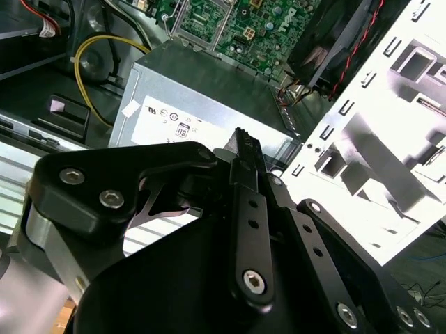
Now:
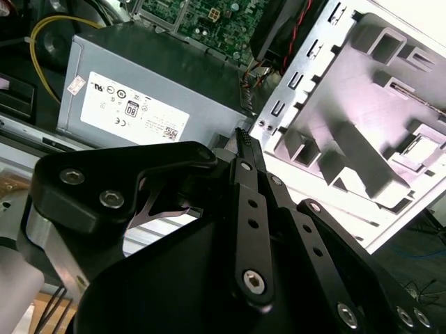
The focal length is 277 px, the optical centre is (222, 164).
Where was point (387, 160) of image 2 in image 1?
[410, 171]
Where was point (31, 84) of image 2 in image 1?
[85, 106]
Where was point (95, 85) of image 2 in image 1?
[149, 108]
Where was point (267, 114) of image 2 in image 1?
[315, 137]
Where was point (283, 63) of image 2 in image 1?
[333, 90]
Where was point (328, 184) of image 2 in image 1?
[352, 194]
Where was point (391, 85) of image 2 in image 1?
[418, 100]
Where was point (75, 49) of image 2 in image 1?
[133, 76]
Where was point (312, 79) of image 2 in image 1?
hidden
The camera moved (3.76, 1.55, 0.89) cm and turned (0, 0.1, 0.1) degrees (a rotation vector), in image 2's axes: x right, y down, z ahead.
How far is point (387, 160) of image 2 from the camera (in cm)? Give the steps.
Match in image 1: (410, 171)
Lens distortion: small
With the camera's turn undone = (410, 171) rotated by (0, -0.1, -0.1) degrees = (409, 171)
Parallax in x = 409 − 387 = 22 px
Pixels from centre = 409 − 222 = 187 px
Depth = (focal length × move right − pixels from centre × move ahead) ÷ parallax = (277 × 3.76 − 187 × 0.89) ÷ 22 = (1041.52 − 166.43) ÷ 22 = 875.09 ÷ 22 = 39.8 cm
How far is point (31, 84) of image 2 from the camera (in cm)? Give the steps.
Match in image 1: (85, 106)
Lens distortion: small
With the camera's turn undone = (85, 106) rotated by (0, -0.1, -0.1) degrees = (84, 106)
Parallax in x = 84 − 31 = 53 px
Pixels from centre = 84 − 222 = -138 px
Depth = (focal length × move right − pixels from centre × move ahead) ÷ parallax = (277 × 3.76 − (-138) × 0.89) ÷ 53 = (1041.52 − (-122.82)) ÷ 53 = 1164.34 ÷ 53 = 22.0 cm
